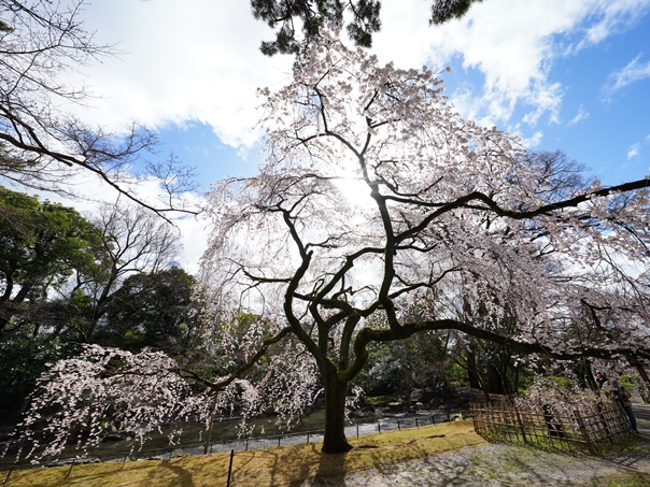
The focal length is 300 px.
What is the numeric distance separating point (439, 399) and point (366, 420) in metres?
6.05

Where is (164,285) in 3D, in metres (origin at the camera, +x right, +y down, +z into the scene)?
(-11.09, 2.90, 21.69)

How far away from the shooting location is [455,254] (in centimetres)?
727

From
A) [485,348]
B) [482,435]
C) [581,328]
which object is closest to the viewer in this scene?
[581,328]

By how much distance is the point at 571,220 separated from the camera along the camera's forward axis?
3.86m

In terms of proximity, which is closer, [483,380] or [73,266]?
[483,380]

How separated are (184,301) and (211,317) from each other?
14065 mm

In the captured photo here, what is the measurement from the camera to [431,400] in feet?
68.3

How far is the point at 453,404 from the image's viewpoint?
65.4 ft

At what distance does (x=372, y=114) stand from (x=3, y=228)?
66.8 ft

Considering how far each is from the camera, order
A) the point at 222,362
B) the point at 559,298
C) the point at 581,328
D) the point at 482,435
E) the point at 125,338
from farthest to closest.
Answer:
the point at 125,338 → the point at 222,362 → the point at 482,435 → the point at 581,328 → the point at 559,298

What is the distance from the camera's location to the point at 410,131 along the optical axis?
528 centimetres

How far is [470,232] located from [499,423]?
21.0 feet

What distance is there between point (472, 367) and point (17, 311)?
2282 cm

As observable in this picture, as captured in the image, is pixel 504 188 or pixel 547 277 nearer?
pixel 504 188

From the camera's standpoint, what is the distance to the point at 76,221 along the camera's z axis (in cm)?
1995

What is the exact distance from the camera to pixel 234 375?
810cm

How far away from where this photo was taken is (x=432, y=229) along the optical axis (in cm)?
745

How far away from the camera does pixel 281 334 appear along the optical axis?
9.31m

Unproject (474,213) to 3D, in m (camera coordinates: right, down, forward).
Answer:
(3.70, -0.75, 7.35)

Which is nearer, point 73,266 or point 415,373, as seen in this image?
point 73,266

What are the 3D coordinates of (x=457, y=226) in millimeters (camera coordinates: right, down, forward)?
(3140, -408, 7007)

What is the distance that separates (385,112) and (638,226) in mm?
3871
